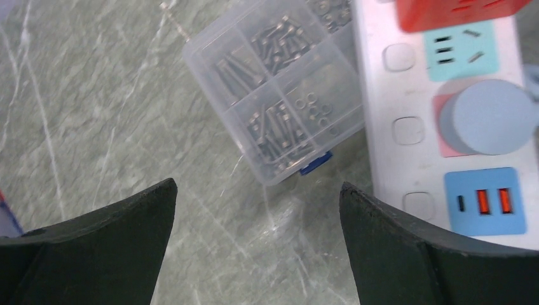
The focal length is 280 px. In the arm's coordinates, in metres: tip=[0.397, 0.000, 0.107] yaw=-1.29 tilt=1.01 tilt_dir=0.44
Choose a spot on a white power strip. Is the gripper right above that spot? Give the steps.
White power strip: pixel (414, 159)
Going straight down, the gripper lands at: (280, 185)
Gap right in the image ≈ 0.084 m
Gap up in the image ≈ 0.015 m
Image right, in the arm's axes = (cos(yaw), sin(yaw)) = (cos(-1.29), sin(-1.29)) = (0.277, -0.961)
Image up, in the arm's axes = (-sin(yaw), cos(yaw)) = (0.961, 0.277)
Move = gap right × image right + gap up × image up = 0.084 × (0.277, -0.961) + 0.015 × (0.961, 0.277) = (0.038, -0.077) m
New position = tip + move = (0.397, 0.000) + (0.038, -0.077) = (0.435, -0.077) m
Length of the move = √(0.038² + (-0.077)²) = 0.086 m
Lined up (within 0.02 m)? 0.086 ≥ 0.02, so no
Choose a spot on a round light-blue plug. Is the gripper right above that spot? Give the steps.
Round light-blue plug: pixel (489, 115)
Going straight down, the gripper lands at: (280, 185)
Gap right in the image ≈ 0.112 m
Gap up in the image ≈ 0.034 m
Image right, in the arm's axes = (cos(yaw), sin(yaw)) = (cos(-1.29), sin(-1.29)) = (0.277, -0.961)
Image up, in the arm's axes = (-sin(yaw), cos(yaw)) = (0.961, 0.277)
Move = gap right × image right + gap up × image up = 0.112 × (0.277, -0.961) + 0.034 × (0.961, 0.277) = (0.064, -0.098) m
New position = tip + move = (0.397, 0.000) + (0.064, -0.098) = (0.461, -0.098) m
Length of the move = √(0.064² + (-0.098)²) = 0.117 m
Lined up (within 0.02 m)? 0.117 ≥ 0.02, so no
